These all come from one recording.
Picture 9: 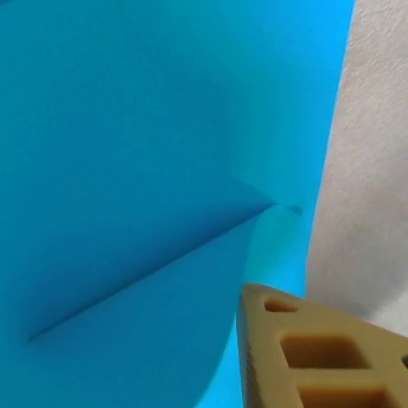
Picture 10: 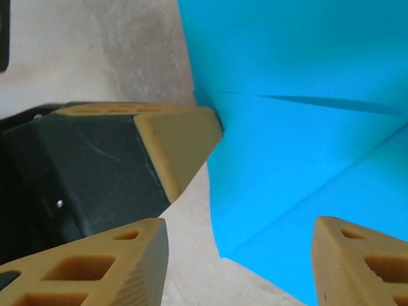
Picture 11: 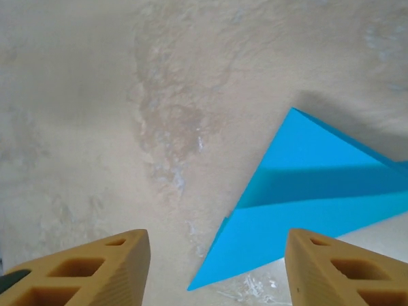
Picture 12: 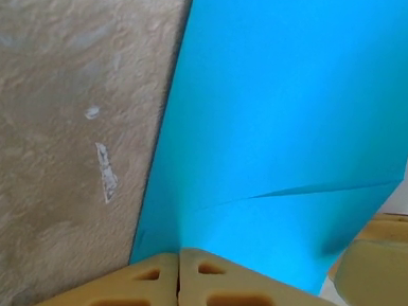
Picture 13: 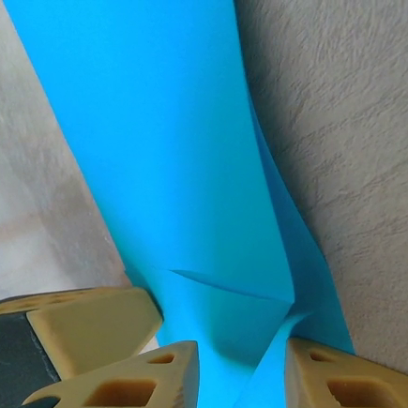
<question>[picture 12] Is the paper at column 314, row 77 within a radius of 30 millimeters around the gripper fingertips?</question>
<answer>No.</answer>
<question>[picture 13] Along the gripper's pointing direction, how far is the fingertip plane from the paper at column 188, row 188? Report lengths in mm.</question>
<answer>~19 millimeters.</answer>
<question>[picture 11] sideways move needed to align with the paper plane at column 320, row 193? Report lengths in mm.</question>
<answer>Right 59 millimeters.</answer>
